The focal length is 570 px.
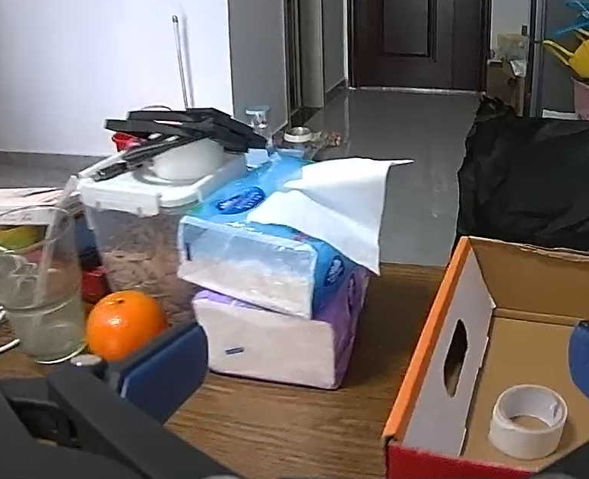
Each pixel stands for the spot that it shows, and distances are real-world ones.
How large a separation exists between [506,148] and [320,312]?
3.857ft

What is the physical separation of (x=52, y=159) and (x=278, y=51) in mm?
1506

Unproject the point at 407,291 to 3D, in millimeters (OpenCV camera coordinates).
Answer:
(99, 47, 496)

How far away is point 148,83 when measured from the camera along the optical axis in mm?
2762

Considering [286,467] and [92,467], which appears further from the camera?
[286,467]

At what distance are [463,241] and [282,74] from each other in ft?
10.19

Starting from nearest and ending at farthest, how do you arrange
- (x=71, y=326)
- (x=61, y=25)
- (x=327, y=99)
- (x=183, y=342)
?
(x=183, y=342)
(x=71, y=326)
(x=61, y=25)
(x=327, y=99)

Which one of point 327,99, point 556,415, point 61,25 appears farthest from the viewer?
point 327,99

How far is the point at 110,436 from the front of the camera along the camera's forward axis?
0.08m

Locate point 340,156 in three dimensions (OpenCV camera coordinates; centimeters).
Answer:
(25.3, -46.5, 315.9)

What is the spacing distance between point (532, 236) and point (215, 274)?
1187mm

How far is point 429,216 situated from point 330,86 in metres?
2.19

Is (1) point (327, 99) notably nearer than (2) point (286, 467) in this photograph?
No

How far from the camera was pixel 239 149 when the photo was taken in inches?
17.79

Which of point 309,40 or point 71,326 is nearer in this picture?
point 71,326

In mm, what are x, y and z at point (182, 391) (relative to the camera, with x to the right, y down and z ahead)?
(-27, 35, 128)

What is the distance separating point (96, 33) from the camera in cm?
272.6

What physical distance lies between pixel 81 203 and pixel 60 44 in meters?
2.82

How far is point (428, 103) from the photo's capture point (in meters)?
4.13

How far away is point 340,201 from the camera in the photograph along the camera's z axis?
1.314 feet

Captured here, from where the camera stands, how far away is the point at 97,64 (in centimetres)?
280.0

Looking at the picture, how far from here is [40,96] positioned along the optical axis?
118.37 inches

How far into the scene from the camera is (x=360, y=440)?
1.129 feet
